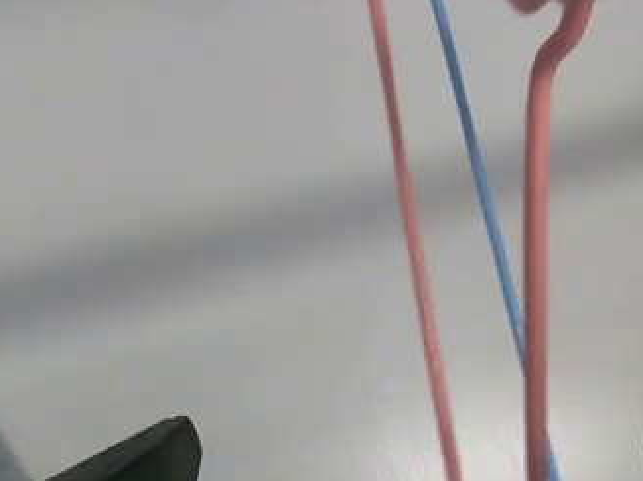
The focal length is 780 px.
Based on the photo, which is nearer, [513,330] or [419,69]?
[513,330]

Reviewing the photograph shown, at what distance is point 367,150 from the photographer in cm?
56.0

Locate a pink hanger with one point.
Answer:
[541,310]

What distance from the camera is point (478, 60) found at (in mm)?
584

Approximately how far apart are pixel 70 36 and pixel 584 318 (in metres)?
0.405

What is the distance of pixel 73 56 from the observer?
57.0 cm

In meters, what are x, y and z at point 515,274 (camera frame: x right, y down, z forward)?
(0.137, 0.024, 0.536)

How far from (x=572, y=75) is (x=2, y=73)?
0.400 meters

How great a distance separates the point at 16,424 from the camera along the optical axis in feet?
1.635

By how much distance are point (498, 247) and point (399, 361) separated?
0.107 metres

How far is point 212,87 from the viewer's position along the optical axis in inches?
22.35

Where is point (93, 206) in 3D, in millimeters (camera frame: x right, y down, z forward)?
(-148, -21, 540)

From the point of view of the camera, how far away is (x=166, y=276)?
52.8 centimetres

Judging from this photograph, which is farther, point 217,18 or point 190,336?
point 217,18

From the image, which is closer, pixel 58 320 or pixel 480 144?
pixel 58 320

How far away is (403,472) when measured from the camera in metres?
0.497

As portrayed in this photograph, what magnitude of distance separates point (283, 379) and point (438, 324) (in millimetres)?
112

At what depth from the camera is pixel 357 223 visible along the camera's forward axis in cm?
54.4
